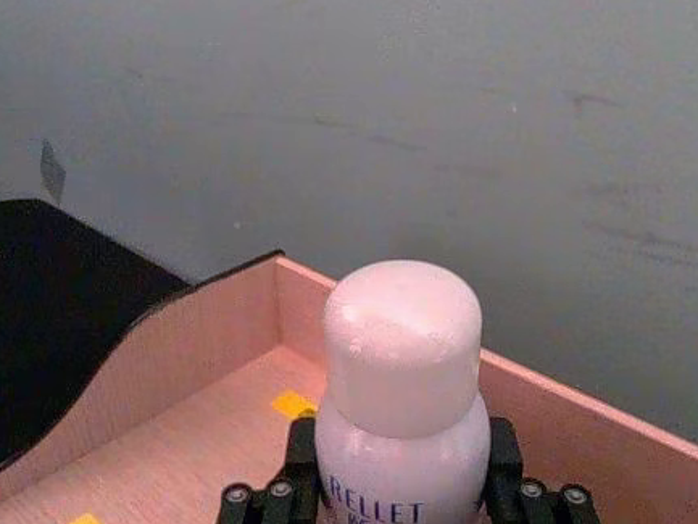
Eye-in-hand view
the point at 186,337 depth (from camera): 30.5 cm.
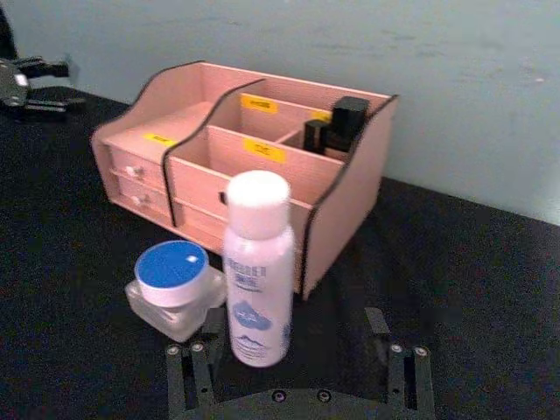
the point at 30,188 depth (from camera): 44.6 cm.
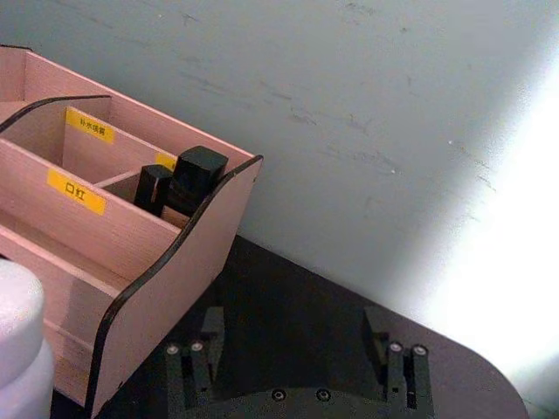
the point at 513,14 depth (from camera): 30.3 cm.
